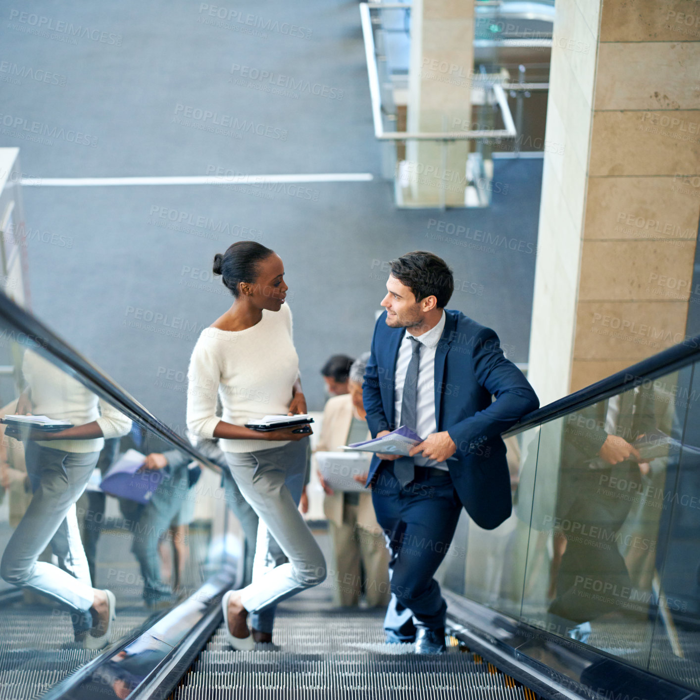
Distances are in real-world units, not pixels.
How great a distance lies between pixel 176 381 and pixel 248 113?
606 cm

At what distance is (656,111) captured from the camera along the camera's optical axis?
14.2 feet

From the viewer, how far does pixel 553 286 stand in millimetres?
5316

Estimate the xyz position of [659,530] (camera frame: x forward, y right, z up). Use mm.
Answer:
(2559, 1083, -631)

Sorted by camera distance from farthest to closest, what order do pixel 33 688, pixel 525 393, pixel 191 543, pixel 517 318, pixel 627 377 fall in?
pixel 517 318 → pixel 191 543 → pixel 525 393 → pixel 627 377 → pixel 33 688

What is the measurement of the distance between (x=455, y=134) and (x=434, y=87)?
0.77m

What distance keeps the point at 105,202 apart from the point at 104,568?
9053mm

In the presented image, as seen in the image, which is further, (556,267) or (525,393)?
(556,267)

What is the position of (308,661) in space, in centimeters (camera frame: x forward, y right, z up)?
(328, -19, -140)

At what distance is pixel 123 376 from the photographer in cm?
847

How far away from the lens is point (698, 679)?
228cm

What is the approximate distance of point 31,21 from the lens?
15.2m

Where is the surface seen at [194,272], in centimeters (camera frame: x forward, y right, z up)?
(974, -207, 104)

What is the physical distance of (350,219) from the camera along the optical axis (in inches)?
416

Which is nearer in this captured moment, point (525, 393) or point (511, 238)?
point (525, 393)

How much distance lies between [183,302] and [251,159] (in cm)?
337

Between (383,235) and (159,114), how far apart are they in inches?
204

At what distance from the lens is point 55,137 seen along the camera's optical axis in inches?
477

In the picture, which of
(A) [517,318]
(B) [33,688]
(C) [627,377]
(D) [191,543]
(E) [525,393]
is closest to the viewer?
(B) [33,688]

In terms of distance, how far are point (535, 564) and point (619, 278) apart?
2.02 metres

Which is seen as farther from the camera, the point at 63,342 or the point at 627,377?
the point at 627,377

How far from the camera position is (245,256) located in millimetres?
3170

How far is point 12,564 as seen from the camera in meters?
2.04
